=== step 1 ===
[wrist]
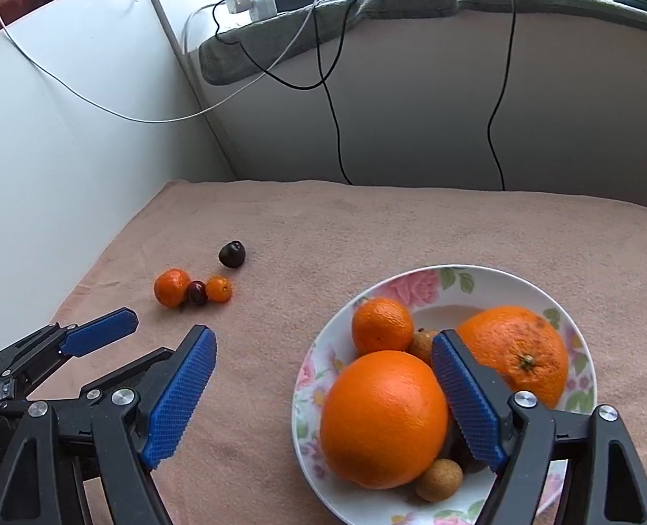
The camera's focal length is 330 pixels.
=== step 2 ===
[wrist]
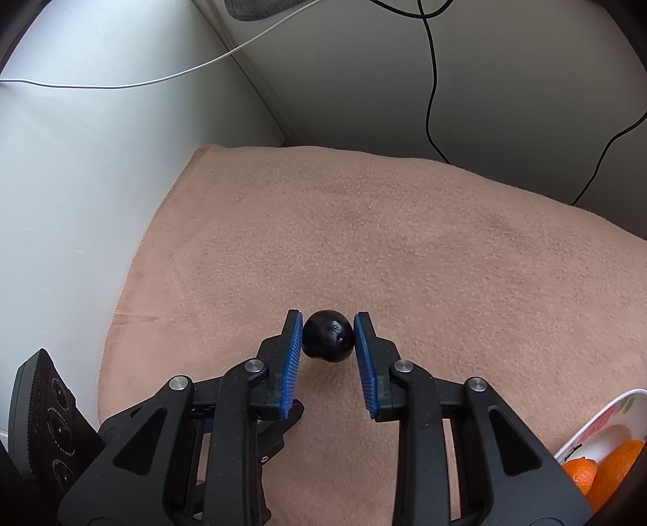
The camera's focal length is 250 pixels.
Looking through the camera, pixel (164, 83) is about 20.1 centimetres away.
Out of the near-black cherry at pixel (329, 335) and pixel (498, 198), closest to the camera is the near-black cherry at pixel (329, 335).
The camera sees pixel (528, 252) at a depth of 11.9 centimetres.
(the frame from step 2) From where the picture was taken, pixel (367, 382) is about 7.5 centimetres away.
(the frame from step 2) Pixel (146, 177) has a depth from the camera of 23.0 centimetres.
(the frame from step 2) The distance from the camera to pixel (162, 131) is 22.8 centimetres.
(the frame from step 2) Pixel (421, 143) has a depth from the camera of 29.3 centimetres.
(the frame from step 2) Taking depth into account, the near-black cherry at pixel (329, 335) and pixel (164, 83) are 32.7 centimetres apart.
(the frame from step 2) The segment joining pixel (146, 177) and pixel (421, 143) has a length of 35.3 centimetres.
